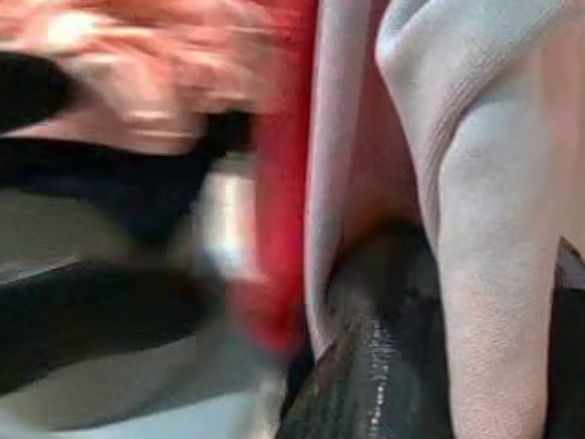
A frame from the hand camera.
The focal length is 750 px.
Q1. depth from camera for the spot at pixel (343, 351)
A: 6.4 centimetres B: 1.4 centimetres C: 3.9 centimetres D: 2.3 centimetres
A1. A: 6.4 centimetres

Q2. How far back from the spot at pixel (437, 306) is the spot at pixel (219, 23) along the optical axis?
A: 31.9 centimetres B: 21.1 centimetres C: 48.0 centimetres
A2. C: 48.0 centimetres

Q3. Looking at this photo, what's the depth of the spot at pixel (467, 208)?
A: 9.8 centimetres B: 5.9 centimetres
A3. B: 5.9 centimetres

Q4. What's the camera's distance to the spot at pixel (149, 195)?
A: 34.2 centimetres B: 51.9 centimetres
A4. B: 51.9 centimetres

Q5. how about the spot at pixel (485, 152), is it farther than 10 centimetres from the camera
A: Yes B: No
A5. B: No

Q6. What's the camera depth reading for the spot at pixel (104, 141)?
A: 48.2 centimetres B: 32.2 centimetres
A6. A: 48.2 centimetres

